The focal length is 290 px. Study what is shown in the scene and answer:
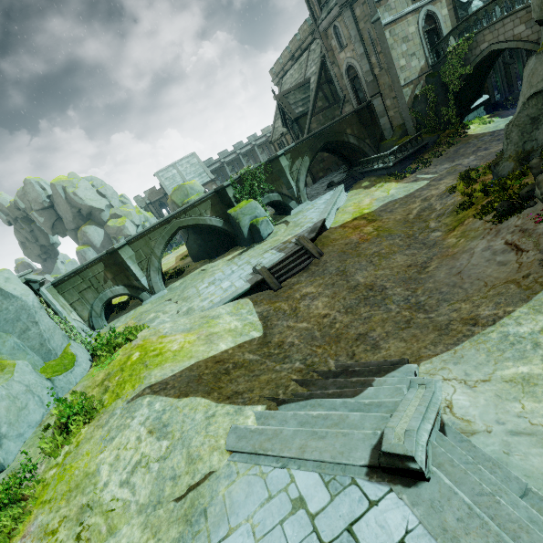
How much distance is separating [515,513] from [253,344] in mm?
8386

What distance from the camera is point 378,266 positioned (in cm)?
1286

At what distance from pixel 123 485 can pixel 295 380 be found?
4880mm

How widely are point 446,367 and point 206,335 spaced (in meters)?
8.65

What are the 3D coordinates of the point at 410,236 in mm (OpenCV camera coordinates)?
(6865, -1721, 14586)

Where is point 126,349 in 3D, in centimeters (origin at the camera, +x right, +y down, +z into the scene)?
(-632, 341, 1260)

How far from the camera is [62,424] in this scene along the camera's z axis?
9.42m

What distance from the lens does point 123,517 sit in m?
6.38

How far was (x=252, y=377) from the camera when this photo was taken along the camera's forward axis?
9107 mm

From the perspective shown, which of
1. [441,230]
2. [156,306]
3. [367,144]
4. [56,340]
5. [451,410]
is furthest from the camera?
[367,144]

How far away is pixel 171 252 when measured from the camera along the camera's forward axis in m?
42.8

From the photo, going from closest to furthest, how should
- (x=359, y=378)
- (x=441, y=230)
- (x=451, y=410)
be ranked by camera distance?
1. (x=451, y=410)
2. (x=359, y=378)
3. (x=441, y=230)

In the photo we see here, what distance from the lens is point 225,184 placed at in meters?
22.9

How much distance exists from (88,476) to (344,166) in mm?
33919

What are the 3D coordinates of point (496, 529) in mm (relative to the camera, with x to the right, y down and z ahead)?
(2767, 3174, 3637)

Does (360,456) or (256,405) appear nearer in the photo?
(360,456)

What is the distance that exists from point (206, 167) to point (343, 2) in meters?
35.8

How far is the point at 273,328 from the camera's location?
12.0 metres

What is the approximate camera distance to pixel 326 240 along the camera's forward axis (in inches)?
672

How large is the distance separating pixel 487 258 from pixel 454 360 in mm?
4377

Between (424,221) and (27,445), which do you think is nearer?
(27,445)

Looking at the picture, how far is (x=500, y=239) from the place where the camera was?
9.61m
